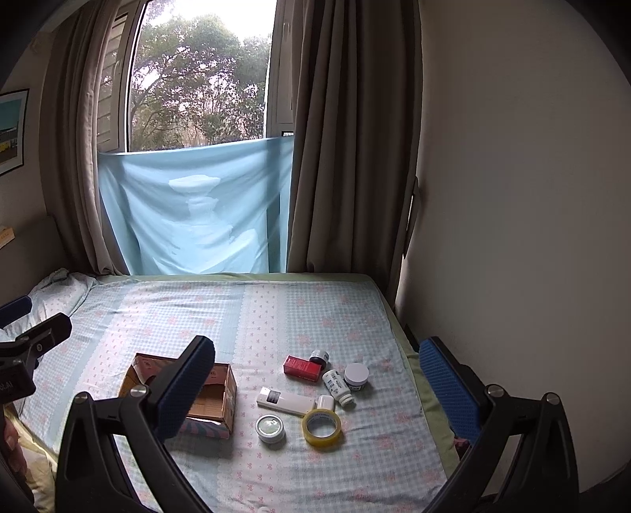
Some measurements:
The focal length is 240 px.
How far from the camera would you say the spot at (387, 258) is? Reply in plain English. Somewhere near 1.122 m.
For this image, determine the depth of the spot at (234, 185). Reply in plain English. 1.125 m or so.
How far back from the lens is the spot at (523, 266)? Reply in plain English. Somewhere near 0.446 m.
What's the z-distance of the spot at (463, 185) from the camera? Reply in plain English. 0.655 m.
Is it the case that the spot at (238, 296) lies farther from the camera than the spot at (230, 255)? no
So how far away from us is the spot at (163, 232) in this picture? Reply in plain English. 1.119 m or so.
